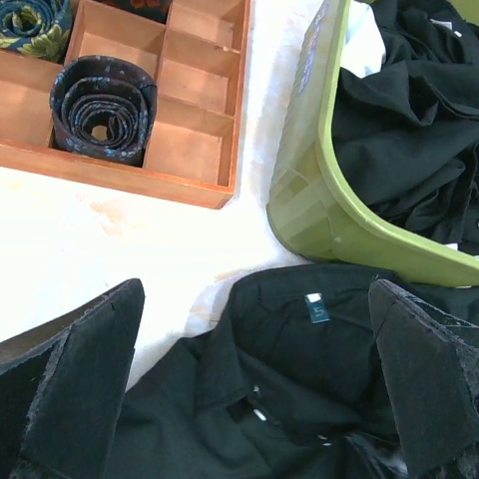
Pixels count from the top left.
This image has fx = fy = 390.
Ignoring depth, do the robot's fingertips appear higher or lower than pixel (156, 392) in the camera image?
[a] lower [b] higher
b
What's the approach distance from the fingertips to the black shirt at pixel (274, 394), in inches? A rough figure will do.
1 inch
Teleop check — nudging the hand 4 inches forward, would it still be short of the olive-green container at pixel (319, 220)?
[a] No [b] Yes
b
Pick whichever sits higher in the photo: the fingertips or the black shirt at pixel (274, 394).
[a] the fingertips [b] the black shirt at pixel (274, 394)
a
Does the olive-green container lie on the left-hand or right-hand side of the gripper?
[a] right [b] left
a
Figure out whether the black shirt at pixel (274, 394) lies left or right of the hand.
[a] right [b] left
a
